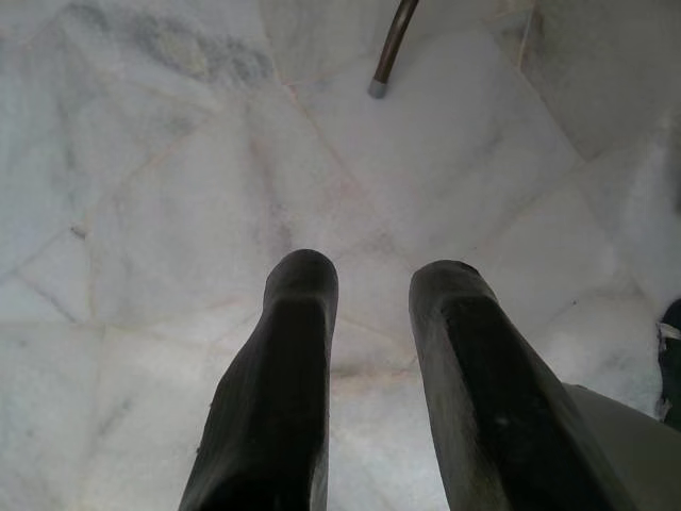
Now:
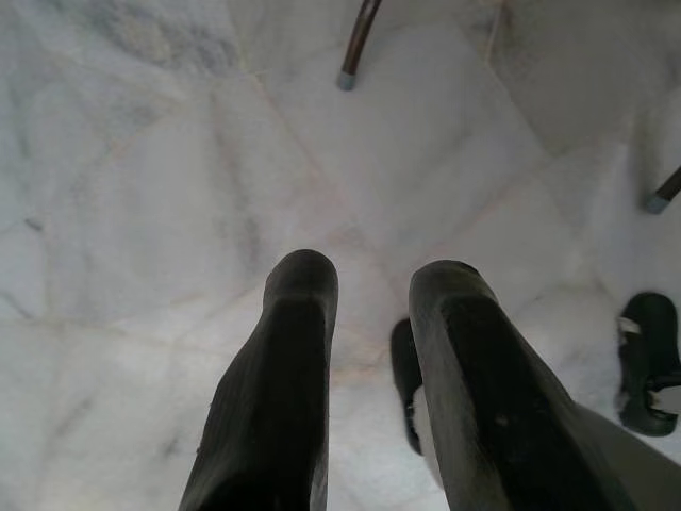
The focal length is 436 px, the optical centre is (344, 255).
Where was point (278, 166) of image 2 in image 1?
[311, 173]
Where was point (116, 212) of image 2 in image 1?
[155, 219]
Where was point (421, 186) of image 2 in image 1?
[453, 192]
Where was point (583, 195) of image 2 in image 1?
[618, 198]
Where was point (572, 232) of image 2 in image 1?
[608, 236]
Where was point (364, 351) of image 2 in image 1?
[396, 356]
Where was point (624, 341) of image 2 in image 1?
[664, 347]
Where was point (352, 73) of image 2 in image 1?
[384, 82]
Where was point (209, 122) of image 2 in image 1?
[244, 132]
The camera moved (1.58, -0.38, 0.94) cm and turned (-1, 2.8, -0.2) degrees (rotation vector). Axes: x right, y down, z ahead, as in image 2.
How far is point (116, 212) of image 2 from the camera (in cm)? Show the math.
Match in image 1: (155, 219)
Lens distortion: small
Corrected for the turn = (155, 219) rotated by (1, -2.8, 0.2) degrees = (129, 210)
Shift in x = 129 - 116 = 13 px
Pixels from centre = 129 - 344 = -215 px
Depth = (focal length · move right - pixels from centre · move ahead) / shift = (436 · 1.58 - (-215) · 0.94) / 13 = (688.88 - (-202.1)) / 13 = 890.98 / 13 = 68.5 cm
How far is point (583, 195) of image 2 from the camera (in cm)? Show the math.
Match in image 1: (618, 198)
Lens distortion: small
Corrected for the turn = (618, 198) rotated by (1, -2.8, 0.2) degrees = (590, 193)
Shift in x = 590 - 583 = 7 px, too small to triangulate
Depth by eye ≈ 61.7 cm
